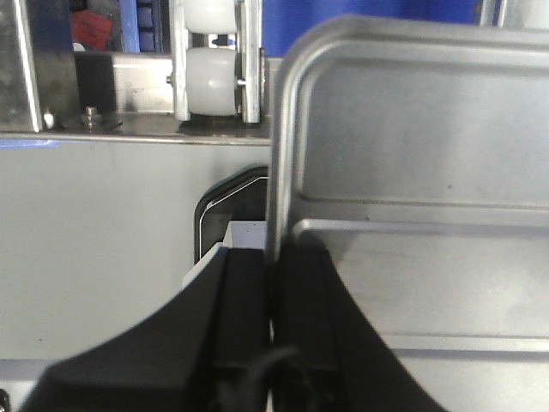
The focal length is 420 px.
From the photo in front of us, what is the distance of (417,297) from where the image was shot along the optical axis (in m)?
0.129

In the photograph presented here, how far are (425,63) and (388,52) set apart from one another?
0.010m

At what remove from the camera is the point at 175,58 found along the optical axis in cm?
20.3

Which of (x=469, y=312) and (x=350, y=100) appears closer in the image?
(x=350, y=100)

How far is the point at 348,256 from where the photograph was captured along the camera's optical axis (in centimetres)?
12.2

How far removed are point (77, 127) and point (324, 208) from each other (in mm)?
150

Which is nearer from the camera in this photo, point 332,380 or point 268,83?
point 332,380

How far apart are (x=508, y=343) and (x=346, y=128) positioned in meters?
0.093

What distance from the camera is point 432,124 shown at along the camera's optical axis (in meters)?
0.114

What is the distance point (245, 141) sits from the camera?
0.206 meters

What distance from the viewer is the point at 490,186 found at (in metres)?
0.120

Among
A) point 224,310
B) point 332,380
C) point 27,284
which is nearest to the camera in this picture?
point 332,380

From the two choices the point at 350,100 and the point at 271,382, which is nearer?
the point at 271,382

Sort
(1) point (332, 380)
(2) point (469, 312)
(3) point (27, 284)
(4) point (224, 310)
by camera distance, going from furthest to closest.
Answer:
(3) point (27, 284) > (2) point (469, 312) > (4) point (224, 310) > (1) point (332, 380)

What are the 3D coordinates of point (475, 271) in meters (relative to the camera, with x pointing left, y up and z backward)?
(-0.063, -0.026, -0.127)

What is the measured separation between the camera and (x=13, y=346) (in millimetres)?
1012

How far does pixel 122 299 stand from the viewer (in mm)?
1029

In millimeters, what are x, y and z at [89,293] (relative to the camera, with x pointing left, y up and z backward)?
(423, -258, -1023)

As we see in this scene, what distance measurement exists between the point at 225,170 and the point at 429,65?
0.841 meters

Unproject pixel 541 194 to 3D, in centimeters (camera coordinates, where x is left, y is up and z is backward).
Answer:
(-7.8, -0.2, -12.0)

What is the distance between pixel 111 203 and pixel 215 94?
33.52 inches

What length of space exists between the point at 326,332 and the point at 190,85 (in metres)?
0.154

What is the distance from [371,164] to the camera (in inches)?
4.61
